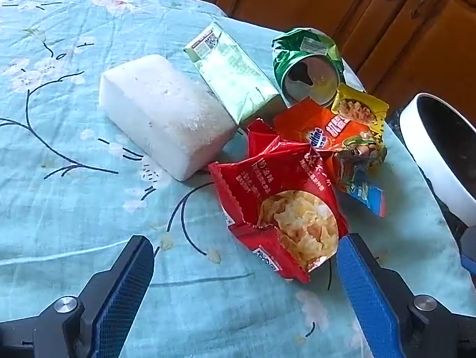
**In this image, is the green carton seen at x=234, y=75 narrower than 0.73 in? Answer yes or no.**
no

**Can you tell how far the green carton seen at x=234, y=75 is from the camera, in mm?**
225

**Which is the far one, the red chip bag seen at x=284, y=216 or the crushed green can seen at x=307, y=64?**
crushed green can

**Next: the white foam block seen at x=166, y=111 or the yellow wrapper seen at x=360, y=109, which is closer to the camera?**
white foam block

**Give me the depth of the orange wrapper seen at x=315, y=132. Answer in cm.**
22.6

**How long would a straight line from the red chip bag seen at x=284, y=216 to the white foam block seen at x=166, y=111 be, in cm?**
9.5

